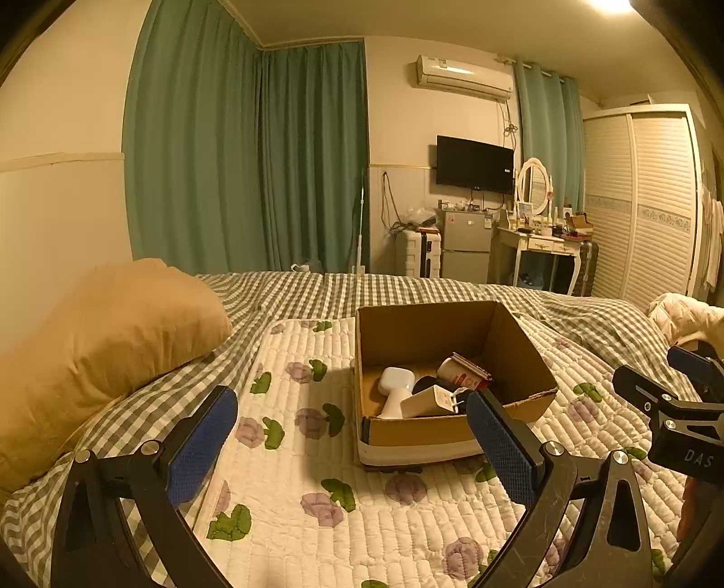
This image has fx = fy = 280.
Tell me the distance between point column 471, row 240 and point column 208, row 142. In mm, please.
around 1892 millimetres
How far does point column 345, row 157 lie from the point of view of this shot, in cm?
around 208.6 centimetres
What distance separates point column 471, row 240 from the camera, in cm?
around 189.6 centimetres
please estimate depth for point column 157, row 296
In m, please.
around 0.242 metres
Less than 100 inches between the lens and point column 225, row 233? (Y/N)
Y
